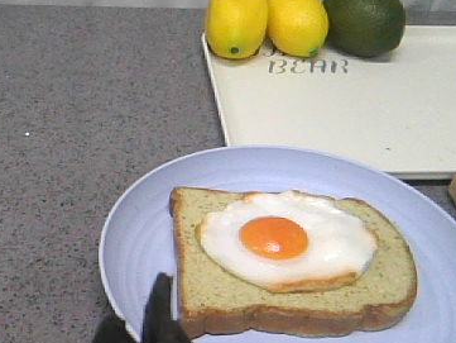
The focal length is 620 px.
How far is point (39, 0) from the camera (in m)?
0.720
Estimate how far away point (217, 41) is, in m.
0.600
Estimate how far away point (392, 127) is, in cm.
53.0
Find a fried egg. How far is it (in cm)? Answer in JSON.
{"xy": [288, 241], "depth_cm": 36.3}
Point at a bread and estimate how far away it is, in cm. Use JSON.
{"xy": [217, 304], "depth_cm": 34.2}
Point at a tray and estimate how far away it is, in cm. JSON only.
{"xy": [431, 110], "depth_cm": 55.2}
